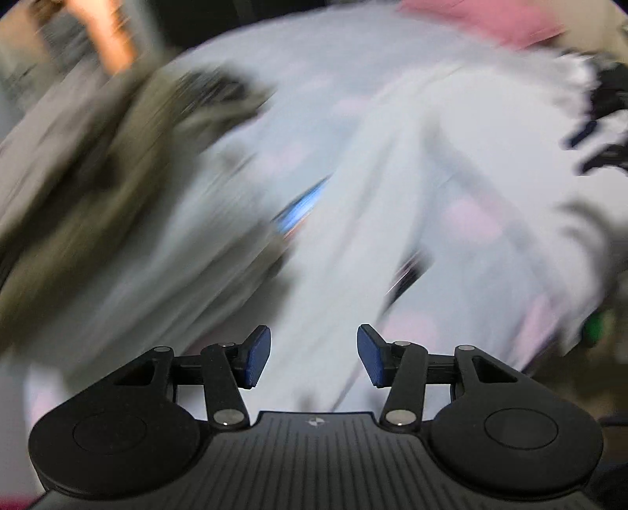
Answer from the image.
Input: Estimate the real-world distance between pixel (384, 372) and pixel (138, 235). Answer in a sentence.
Output: My estimate is 6.4 inches.
Input: Estimate the real-world distance between pixel (312, 319) and pixel (448, 60). Answer in a sentence.
Output: My estimate is 32.1 inches.
Input: Estimate the real-world distance between pixel (337, 389) and pixel (267, 140). Answer in a sentence.
Output: My estimate is 15.9 inches.
